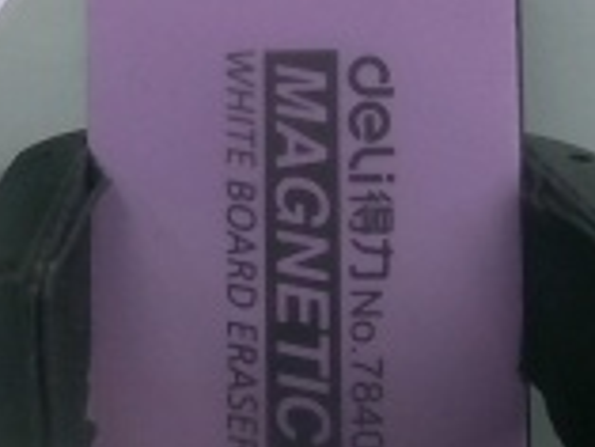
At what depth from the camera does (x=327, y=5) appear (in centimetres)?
8.2

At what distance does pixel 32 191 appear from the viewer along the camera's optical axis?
79mm

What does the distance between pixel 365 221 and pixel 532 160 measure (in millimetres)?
19

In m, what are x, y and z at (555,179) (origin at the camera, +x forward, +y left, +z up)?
(0.083, -0.025, 0.004)

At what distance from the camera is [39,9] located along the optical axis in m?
0.146

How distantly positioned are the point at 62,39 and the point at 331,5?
0.079 m

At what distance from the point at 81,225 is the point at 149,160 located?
1.0 cm

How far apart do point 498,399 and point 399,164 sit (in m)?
0.024

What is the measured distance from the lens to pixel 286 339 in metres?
0.082

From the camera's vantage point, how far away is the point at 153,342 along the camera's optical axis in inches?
3.25

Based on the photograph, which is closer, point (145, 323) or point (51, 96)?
point (145, 323)

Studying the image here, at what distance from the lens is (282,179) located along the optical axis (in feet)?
0.269

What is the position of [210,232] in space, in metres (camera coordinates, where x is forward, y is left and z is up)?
(0.082, 0.009, -0.001)

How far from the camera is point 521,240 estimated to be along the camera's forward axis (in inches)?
3.25

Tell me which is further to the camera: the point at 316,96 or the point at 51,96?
the point at 51,96

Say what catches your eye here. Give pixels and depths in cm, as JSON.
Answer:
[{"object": "purple whiteboard eraser", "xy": [305, 198], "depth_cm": 8.2}]

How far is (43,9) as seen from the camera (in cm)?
14.6
